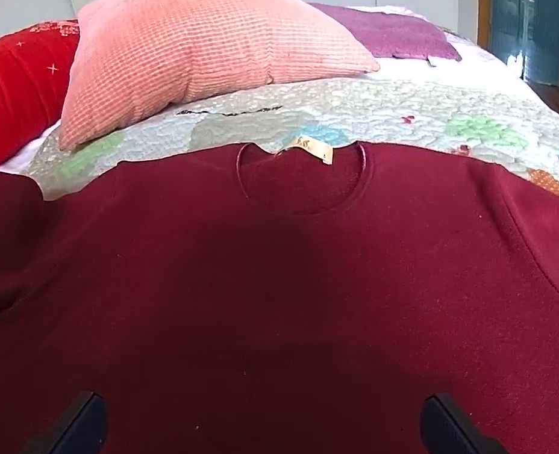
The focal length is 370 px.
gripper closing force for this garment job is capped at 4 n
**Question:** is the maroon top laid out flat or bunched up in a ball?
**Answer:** laid out flat

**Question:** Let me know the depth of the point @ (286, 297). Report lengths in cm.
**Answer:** 18.2 centimeters.

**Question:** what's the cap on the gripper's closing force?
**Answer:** 4 n

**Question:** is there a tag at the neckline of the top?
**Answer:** yes, there's a small pale tag at the neckline.

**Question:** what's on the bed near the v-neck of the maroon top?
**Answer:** the maroon top has a round neck, not a v-neck, and a patterned quilt is just behind it.

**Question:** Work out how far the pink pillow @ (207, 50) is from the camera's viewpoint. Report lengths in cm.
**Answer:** 40.0 centimeters.

